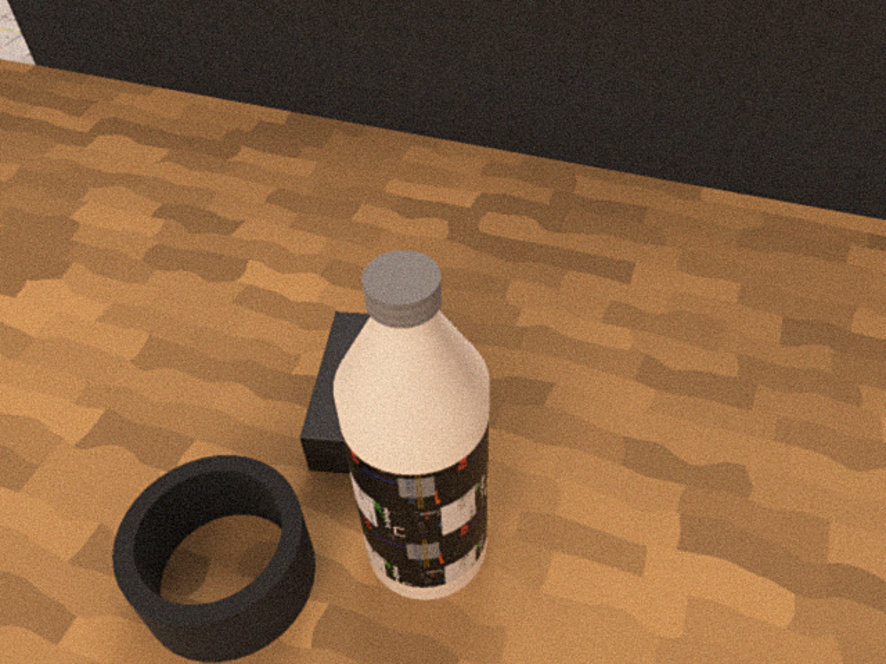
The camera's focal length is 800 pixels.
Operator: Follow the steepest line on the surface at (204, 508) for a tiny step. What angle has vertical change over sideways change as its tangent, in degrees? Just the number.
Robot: 90
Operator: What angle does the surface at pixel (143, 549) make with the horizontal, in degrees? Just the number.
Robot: 90
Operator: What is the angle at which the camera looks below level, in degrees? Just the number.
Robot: 48
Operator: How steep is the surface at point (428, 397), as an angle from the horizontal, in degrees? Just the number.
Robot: 63
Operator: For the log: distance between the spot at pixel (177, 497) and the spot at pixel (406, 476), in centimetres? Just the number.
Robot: 16.5
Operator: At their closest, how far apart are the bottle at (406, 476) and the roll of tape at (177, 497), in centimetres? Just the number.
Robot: 3.0
